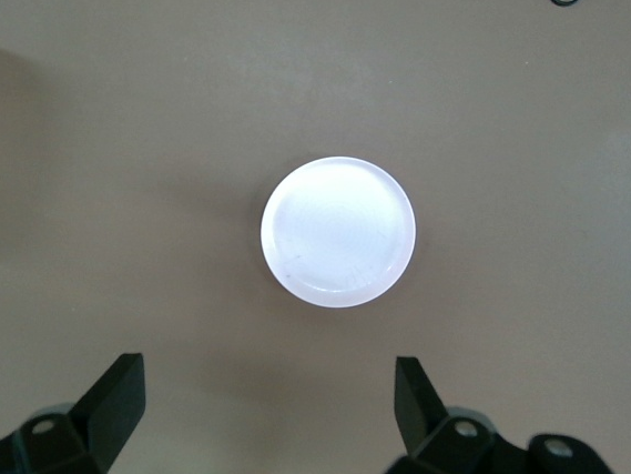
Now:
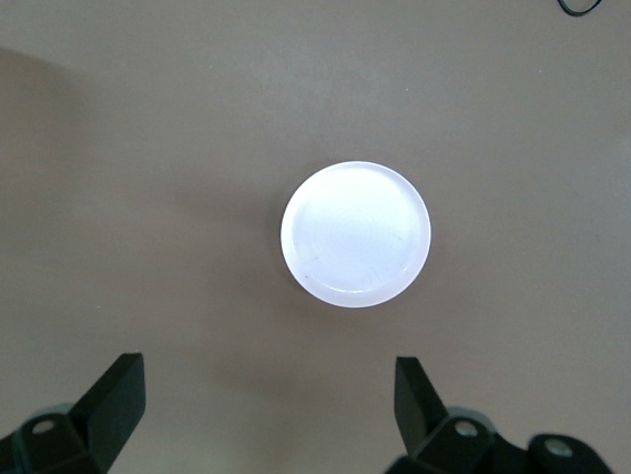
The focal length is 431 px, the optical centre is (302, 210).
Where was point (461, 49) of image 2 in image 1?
[446, 40]
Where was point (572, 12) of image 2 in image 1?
[559, 2]
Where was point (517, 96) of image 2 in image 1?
[503, 88]
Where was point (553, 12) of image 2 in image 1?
[540, 2]
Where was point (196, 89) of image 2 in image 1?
[171, 82]
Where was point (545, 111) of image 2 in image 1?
[531, 104]
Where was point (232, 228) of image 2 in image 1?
[210, 226]
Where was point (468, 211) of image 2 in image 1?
[454, 207]
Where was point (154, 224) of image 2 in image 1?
[129, 223]
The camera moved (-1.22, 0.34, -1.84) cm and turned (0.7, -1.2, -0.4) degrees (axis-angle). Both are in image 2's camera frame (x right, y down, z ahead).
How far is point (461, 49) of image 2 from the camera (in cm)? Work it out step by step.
Same point in image 1: (446, 40)
Lens distortion: small
Without the rotation = (446, 40) rotated by (-0.7, 1.2, 0.4) degrees = (457, 46)
Shift in x = 457 - 461 = -4 px, too small to triangulate
Depth by eye ≈ 51.4 cm
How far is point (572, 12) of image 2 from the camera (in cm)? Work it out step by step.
Same point in image 1: (559, 2)
Lens distortion: small
Without the rotation = (559, 2) rotated by (-0.7, 1.2, 0.4) degrees = (571, 8)
Shift in y = 8 - 12 = -4 px, too small to triangulate
Depth by eye ≈ 50.3 cm
